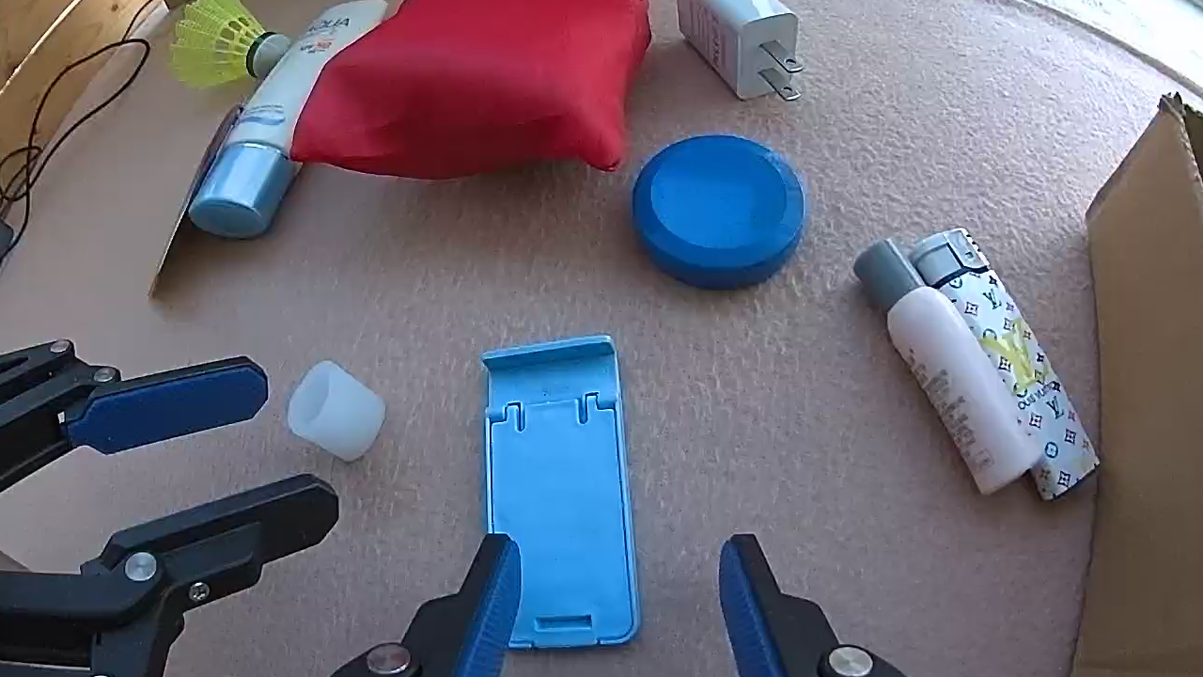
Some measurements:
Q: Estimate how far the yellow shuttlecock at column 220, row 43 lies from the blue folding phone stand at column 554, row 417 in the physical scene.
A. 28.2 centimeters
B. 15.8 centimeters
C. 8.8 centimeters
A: A. 28.2 centimeters
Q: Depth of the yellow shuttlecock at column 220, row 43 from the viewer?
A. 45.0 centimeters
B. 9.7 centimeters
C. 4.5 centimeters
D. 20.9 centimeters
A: D. 20.9 centimeters
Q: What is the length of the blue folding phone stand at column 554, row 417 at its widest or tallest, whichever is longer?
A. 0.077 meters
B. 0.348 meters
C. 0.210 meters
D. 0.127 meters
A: A. 0.077 meters
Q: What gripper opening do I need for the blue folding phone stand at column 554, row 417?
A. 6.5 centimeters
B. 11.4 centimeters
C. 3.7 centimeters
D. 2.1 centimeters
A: C. 3.7 centimeters
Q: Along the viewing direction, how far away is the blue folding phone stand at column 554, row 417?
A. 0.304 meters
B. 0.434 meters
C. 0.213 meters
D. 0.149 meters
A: D. 0.149 meters
